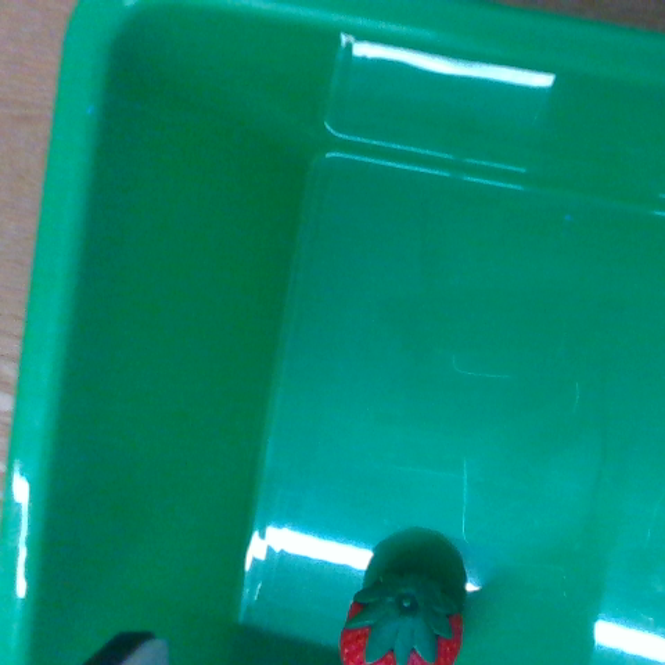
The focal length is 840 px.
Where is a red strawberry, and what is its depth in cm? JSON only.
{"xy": [402, 622], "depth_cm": 26.1}
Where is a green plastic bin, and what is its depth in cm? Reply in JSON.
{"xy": [521, 284], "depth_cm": 26.6}
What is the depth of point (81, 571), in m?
0.21
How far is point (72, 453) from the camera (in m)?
0.19
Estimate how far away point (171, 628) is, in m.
0.26
